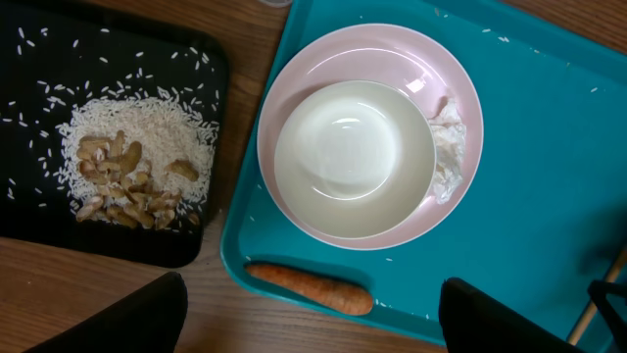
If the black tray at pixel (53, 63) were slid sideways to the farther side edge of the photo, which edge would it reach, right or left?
right
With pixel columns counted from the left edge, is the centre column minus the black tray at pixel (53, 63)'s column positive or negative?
positive
